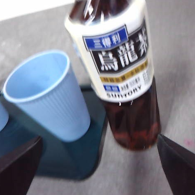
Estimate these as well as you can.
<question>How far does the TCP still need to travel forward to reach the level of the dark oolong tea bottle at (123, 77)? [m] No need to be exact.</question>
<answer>It's 0.05 meters.</answer>
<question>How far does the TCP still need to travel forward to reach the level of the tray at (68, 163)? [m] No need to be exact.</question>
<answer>It's 0.09 meters.</answer>
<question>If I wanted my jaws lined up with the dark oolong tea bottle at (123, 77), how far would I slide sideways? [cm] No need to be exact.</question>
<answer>I'd say 2 centimeters right.</answer>
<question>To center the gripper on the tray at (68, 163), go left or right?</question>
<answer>From what I can see, left.</answer>
